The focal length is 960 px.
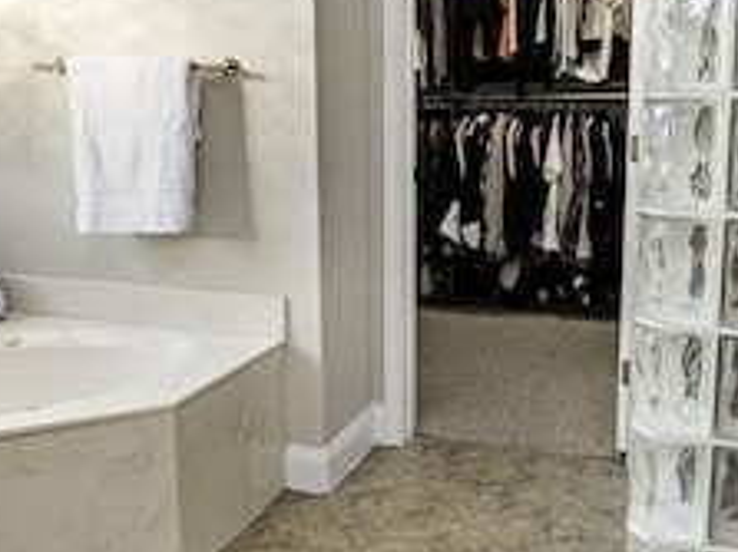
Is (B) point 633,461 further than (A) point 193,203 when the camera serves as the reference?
No

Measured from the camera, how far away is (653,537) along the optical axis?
5.51 ft

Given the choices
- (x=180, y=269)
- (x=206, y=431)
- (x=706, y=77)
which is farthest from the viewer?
(x=180, y=269)

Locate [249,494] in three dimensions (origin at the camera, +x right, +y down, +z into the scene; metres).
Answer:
(-0.32, 0.59, 2.66)

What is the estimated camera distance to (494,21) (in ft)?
14.6

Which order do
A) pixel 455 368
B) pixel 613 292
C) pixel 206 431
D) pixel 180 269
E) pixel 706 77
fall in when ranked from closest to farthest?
pixel 706 77, pixel 206 431, pixel 180 269, pixel 455 368, pixel 613 292

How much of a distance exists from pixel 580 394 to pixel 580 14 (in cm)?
179

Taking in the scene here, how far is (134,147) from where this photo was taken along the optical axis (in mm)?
2722

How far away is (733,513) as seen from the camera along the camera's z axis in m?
1.63

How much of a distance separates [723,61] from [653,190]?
238 mm

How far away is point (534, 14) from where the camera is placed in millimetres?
4389

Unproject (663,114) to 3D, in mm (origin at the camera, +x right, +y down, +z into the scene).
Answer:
(484, -266, 1520)

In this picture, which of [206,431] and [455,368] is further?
[455,368]

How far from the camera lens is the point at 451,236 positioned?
4.68 m

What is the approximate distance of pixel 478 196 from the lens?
15.1 ft

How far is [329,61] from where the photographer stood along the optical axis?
2.67 meters

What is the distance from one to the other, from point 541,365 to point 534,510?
1.37m

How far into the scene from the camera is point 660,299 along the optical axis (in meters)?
1.60

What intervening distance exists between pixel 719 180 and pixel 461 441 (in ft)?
6.15

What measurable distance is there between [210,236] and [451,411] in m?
1.16

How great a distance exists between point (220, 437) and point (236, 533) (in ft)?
0.94

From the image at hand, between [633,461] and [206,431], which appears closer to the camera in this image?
[633,461]

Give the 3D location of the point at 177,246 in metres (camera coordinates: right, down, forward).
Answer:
(-0.56, -0.09, 2.89)
